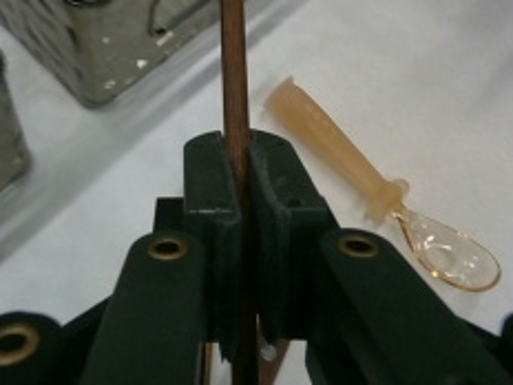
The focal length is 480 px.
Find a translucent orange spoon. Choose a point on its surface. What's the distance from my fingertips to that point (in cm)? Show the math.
Where the fingertips would meet: at (235, 169), depth ≈ 11.4 cm
Translucent orange spoon: at (456, 259), depth ≈ 22.4 cm
Forward = object depth - fingertip depth = 22.4 - 11.4 = 11.0 cm
Right of the fingertips ≈ 11.3 cm
Down from the fingertips ≈ 5.0 cm
Straight-line distance = √(forward² + right² + down²) = √(11.0² + 11.3² + 5.0²) = 16.5 cm
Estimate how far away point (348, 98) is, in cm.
25.7
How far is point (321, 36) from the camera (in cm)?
27.3
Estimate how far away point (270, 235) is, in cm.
7.8
